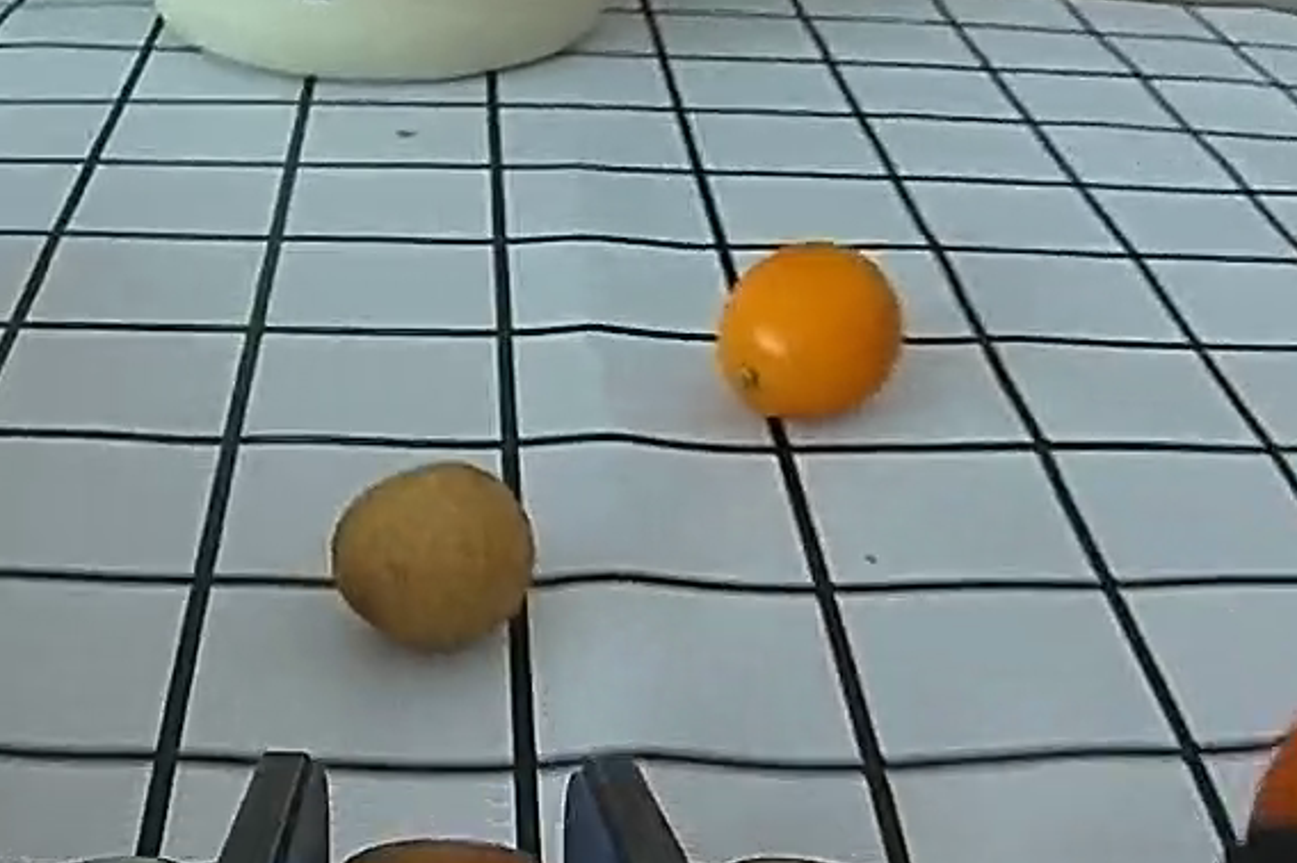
Query: Is the small brown speckled fruit seen at <430, 546>'s width bigger than 0.05 metres?
Result: No.
Query: From where this photo was taken, how far away is the small brown speckled fruit seen at <430, 546>? In meters, please. Number only.
Result: 0.231
